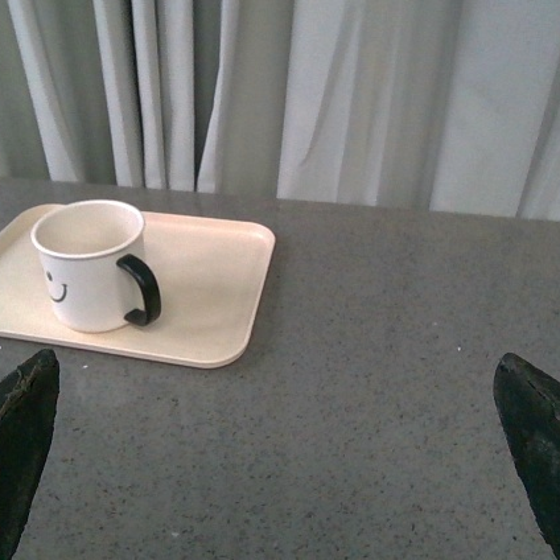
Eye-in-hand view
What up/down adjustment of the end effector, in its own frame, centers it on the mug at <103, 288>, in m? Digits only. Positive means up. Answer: -0.174
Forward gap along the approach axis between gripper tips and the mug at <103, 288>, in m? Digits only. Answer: 0.281
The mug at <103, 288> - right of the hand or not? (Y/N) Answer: N.
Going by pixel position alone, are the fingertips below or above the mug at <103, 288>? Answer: Below.
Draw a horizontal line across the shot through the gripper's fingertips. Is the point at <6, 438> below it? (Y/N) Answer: Y.
